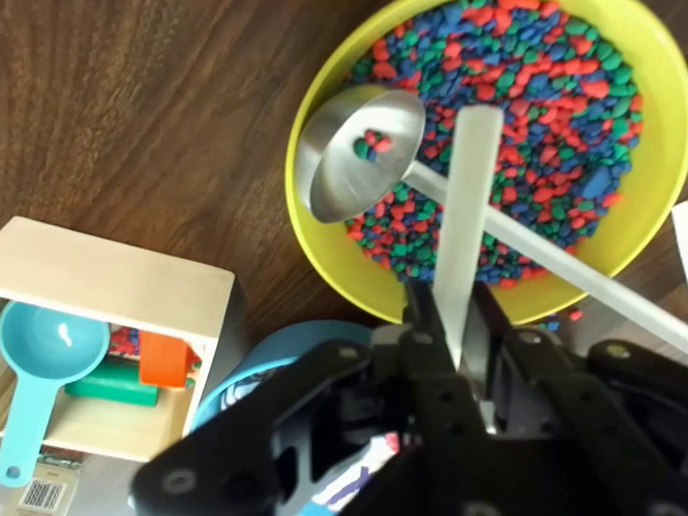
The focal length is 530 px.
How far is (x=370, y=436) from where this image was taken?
0.408 feet

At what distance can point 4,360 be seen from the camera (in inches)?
13.60

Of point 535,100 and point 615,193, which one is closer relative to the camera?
point 535,100

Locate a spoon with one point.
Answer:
(472, 165)

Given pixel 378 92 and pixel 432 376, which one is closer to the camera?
pixel 432 376

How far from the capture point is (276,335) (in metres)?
0.353

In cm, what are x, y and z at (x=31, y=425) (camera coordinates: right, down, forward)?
(-19.6, 10.5, 33.2)

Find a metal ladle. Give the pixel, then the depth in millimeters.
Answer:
(355,161), 247 millimeters

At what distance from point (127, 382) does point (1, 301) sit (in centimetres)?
9.4

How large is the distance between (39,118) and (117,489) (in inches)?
14.10

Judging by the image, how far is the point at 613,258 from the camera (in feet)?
0.883

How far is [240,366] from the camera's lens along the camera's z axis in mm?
323

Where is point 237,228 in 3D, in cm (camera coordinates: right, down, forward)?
(-6.5, -1.8, 32.0)

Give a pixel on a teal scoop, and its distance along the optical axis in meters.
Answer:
[51,344], 0.331 meters

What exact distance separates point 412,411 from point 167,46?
0.230 metres

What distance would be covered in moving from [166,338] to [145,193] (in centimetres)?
8.9

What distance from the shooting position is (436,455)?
0.265ft

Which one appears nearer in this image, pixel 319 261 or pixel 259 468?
pixel 259 468

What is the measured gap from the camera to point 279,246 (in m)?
0.329

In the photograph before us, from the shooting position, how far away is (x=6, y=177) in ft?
0.976
